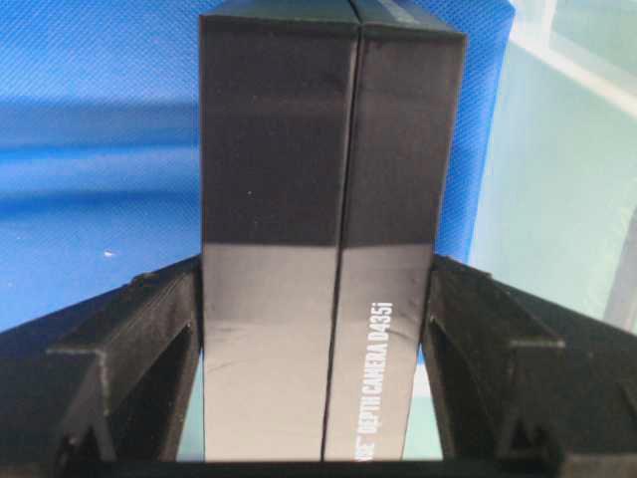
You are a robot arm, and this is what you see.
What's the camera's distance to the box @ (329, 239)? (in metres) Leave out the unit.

0.141

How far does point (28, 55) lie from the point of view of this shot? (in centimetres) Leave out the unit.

21.2

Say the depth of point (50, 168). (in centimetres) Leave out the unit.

23.1

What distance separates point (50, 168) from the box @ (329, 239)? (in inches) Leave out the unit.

5.3

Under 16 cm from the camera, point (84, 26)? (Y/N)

N

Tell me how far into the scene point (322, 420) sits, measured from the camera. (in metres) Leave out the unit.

0.164

